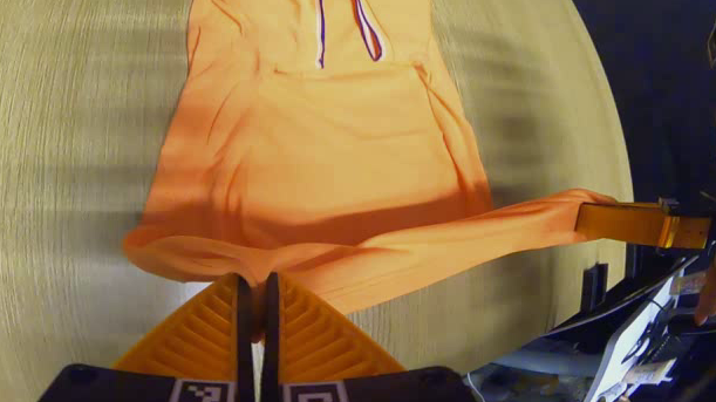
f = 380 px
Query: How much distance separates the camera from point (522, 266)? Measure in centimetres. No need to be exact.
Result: 44 cm.
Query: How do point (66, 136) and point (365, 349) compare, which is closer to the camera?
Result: Point (365, 349).
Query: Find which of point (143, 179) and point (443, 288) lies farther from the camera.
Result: Point (443, 288).
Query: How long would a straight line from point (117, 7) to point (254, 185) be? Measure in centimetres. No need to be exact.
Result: 23 cm.
